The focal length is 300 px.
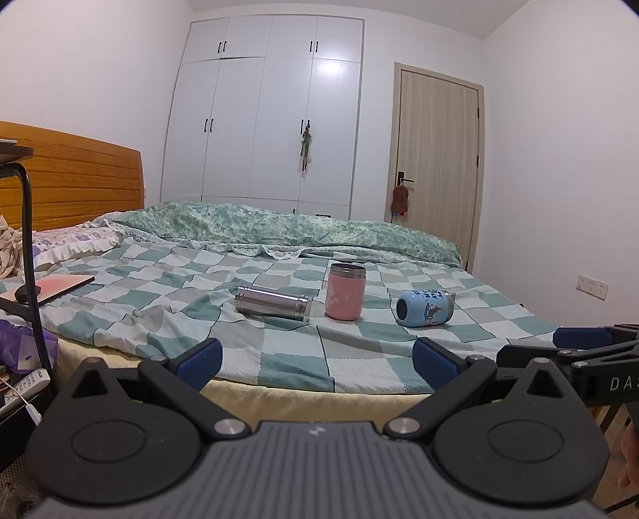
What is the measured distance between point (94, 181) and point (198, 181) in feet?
3.51

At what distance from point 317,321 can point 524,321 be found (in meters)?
0.52

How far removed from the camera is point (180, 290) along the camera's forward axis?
0.69m

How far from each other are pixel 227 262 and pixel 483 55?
3045 millimetres

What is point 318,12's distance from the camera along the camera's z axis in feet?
6.72

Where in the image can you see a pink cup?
[345,292]

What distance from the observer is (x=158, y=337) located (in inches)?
16.51

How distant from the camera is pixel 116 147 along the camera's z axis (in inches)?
61.64

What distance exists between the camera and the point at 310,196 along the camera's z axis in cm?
238.9

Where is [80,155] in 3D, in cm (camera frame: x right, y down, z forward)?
(-136.7, -62.1, 120.0)

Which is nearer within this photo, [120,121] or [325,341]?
[325,341]

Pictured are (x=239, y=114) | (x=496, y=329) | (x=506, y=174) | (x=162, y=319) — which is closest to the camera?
(x=162, y=319)

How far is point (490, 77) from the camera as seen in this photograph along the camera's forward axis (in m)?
2.10

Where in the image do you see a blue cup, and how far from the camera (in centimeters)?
(425, 307), 59.5 centimeters

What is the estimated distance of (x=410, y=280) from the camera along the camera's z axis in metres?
1.03

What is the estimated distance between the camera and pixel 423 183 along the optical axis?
7.786 ft

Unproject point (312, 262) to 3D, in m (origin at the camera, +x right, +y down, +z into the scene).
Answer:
(-0.037, -0.014, 1.145)

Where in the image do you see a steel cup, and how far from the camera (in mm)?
(273, 303), 582 mm

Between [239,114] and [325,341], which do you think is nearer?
[325,341]

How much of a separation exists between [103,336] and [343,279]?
46.9cm
